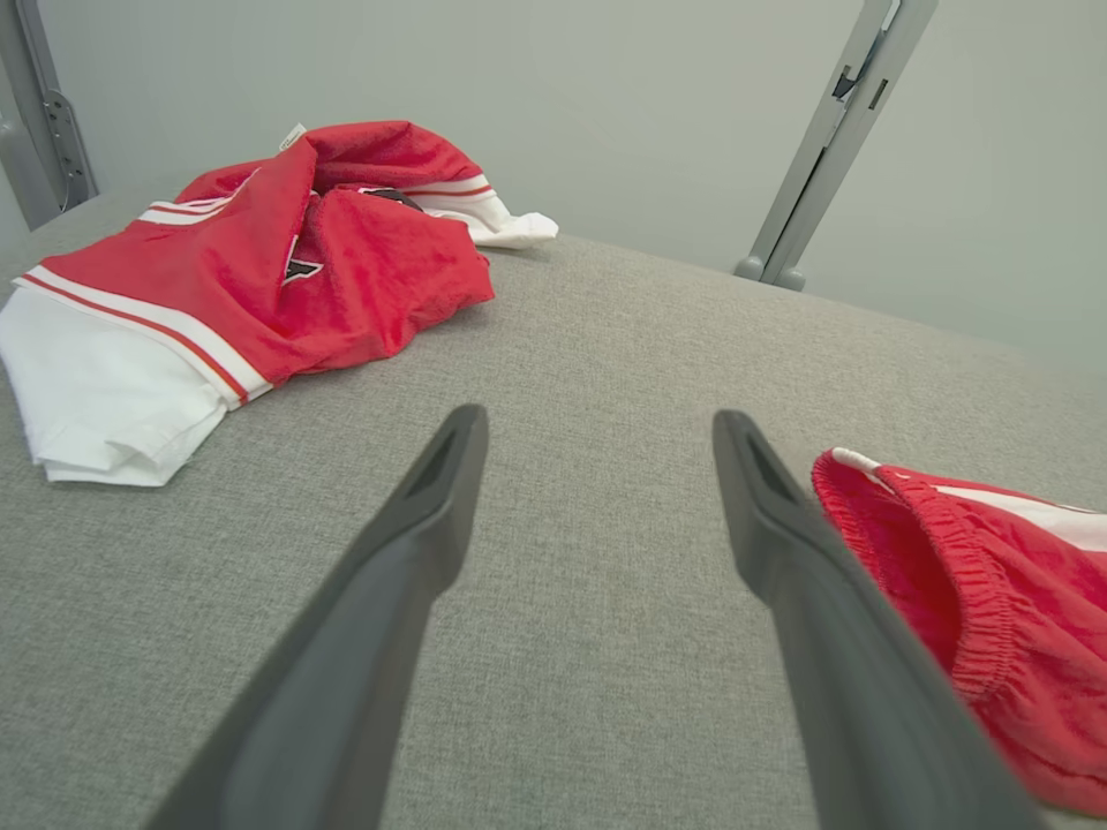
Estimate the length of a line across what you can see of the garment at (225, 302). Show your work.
True size ≈ 27.8 cm
Opposite edges: (22, 417), (473, 163)
Size in pixels = √((473 − 22)² + (417 − 163)²) = 518 px
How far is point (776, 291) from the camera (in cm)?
48.3
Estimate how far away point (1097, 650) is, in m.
0.22
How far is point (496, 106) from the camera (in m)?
0.71
